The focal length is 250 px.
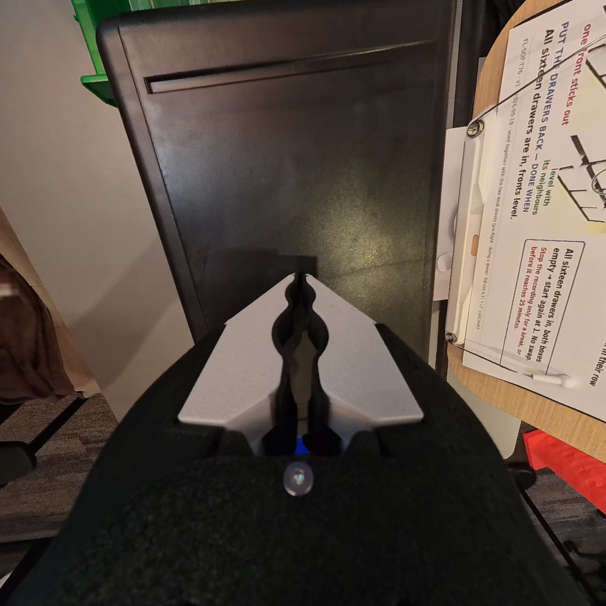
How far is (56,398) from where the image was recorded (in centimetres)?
51.4

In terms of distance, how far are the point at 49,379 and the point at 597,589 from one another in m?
3.931

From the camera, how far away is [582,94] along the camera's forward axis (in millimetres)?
162

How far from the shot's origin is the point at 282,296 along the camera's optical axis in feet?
0.365

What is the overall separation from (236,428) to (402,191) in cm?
13.9

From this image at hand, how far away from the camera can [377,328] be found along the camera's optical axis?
0.094m

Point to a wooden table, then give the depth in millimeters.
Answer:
(491, 396), 274 millimeters

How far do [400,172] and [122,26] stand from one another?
14.0cm

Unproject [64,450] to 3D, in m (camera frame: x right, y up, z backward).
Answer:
(-1.244, -0.767, -1.325)

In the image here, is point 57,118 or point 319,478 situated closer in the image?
point 319,478

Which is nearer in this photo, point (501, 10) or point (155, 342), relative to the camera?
point (501, 10)

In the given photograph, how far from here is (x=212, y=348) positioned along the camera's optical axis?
0.085m

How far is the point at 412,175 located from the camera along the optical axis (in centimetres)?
13.7

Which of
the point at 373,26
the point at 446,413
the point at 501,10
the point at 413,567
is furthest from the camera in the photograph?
the point at 501,10

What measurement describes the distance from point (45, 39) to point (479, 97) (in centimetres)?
43.2

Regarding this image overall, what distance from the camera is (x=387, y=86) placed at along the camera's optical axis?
122 mm

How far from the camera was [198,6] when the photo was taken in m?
0.109

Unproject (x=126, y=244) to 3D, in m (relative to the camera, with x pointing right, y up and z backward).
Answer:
(-0.241, 0.080, -0.347)
